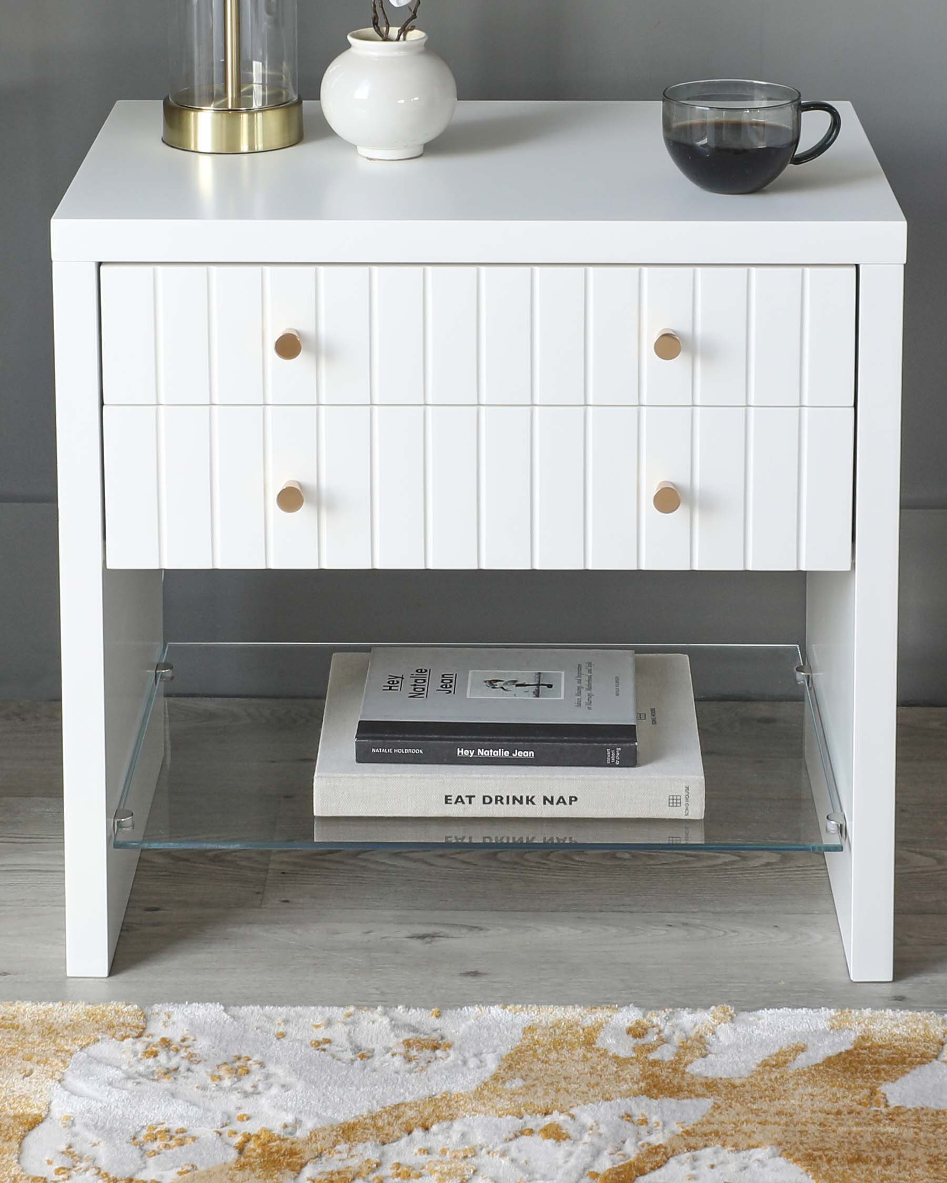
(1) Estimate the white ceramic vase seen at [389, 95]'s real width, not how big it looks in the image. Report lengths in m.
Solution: Just about 0.101 meters.
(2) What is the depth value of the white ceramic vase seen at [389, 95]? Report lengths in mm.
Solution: Looks like 1801 millimeters.
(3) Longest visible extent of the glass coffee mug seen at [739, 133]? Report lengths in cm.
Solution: around 12.4 centimeters
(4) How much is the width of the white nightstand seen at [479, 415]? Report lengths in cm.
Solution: Something like 61.2 centimeters.
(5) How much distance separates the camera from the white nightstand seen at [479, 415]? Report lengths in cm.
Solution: That's 175.2 centimeters.
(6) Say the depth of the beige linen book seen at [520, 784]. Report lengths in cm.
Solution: Close to 189.6 centimeters.
